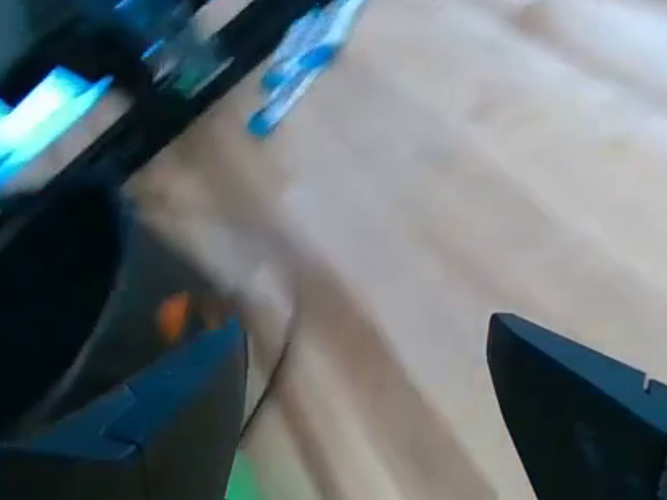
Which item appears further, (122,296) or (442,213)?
(442,213)

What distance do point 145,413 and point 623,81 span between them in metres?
0.379

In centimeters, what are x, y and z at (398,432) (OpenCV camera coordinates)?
(3.8, 10.6, 30.8)

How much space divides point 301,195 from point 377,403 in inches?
7.29

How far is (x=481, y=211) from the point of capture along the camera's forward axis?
35.1cm

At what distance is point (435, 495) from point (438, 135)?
0.813 feet

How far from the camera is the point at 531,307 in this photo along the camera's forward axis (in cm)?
30.7

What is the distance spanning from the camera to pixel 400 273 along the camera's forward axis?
1.172 feet

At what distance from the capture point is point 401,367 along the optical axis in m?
0.326

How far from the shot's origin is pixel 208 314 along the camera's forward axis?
13.34 inches

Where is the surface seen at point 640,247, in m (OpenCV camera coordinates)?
(0.172, -0.001, 0.295)

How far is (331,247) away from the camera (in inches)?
15.51

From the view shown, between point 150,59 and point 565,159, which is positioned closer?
point 565,159

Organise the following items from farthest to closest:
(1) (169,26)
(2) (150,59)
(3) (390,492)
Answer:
(1) (169,26), (2) (150,59), (3) (390,492)

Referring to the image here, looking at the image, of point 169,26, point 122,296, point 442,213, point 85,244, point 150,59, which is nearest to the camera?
point 122,296

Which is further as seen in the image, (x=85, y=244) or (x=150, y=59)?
(x=150, y=59)

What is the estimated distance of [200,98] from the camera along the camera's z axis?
21.56 inches

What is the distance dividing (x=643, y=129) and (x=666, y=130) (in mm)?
12

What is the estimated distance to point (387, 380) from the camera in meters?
0.326

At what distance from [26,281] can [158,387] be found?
37.1cm

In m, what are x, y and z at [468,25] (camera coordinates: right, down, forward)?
(0.112, -0.188, 0.438)

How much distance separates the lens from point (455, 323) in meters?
0.324

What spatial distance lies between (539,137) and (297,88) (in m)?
0.233
